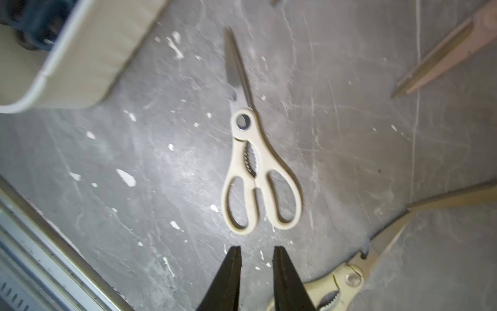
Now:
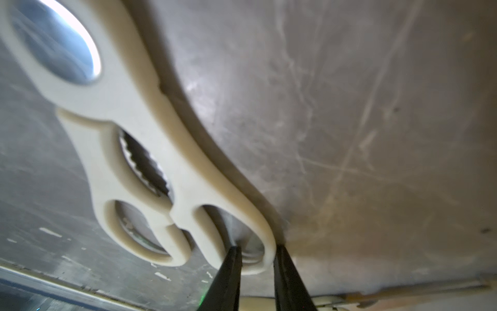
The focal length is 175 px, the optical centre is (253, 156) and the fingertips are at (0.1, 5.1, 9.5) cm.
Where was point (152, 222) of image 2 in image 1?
[246, 188]
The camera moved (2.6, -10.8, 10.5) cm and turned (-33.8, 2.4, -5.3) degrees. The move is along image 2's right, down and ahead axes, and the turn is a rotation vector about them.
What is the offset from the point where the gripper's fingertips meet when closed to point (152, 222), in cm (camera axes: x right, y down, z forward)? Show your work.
In image 1: (246, 188)
Lens distortion: small
Corrected for the turn = (246, 188) rotated by (33.8, -2.4, 5.3) degrees = (240, 79)
Shift in y = 79 - 222 = -143 px
Pixels from centre = 79 - 156 = -77 px
Depth = (focal length * move down - pixels from centre * move ahead) / shift = (175 * (-10.8) - (-77) * 10.5) / (-143) = (-1890 - (-808.5)) / (-143) = -1081.5 / (-143) = 7.6 cm
Right of the camera ~ -4.4 cm
Down from the camera ~ 2.7 cm
Offset = (right, down, depth) - fingertips = (-4.4, 2.7, 7.6) - (0.1, 5.1, 9.5) = (-4.5, -2.4, -1.9) cm
Would closing now pinch that exact spot? no
